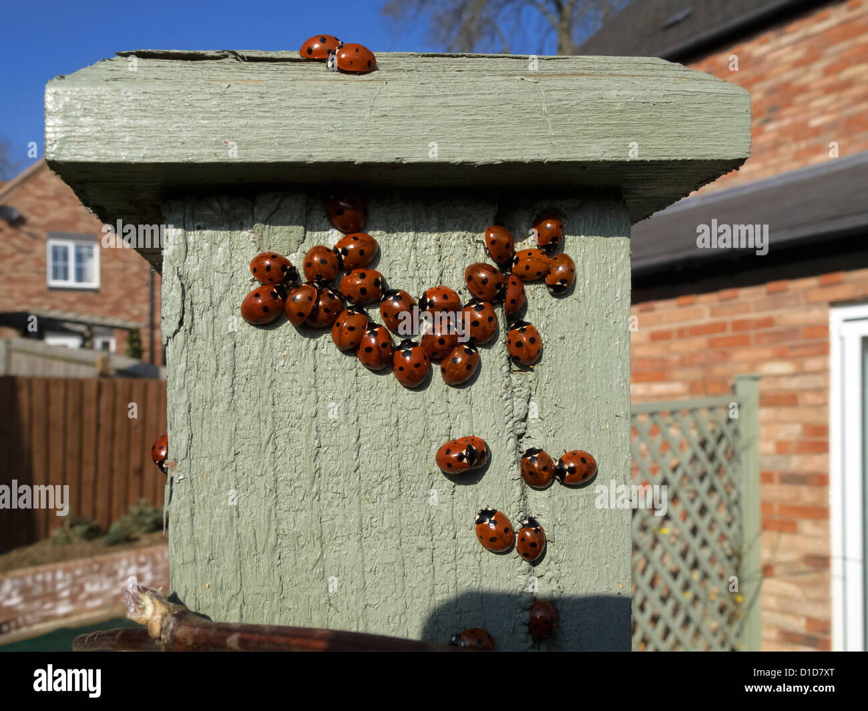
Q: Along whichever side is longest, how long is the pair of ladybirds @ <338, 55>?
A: ~1.2 centimetres
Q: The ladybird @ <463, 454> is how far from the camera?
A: ~13.2 centimetres
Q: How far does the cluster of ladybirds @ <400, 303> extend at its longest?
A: ~5.2 centimetres
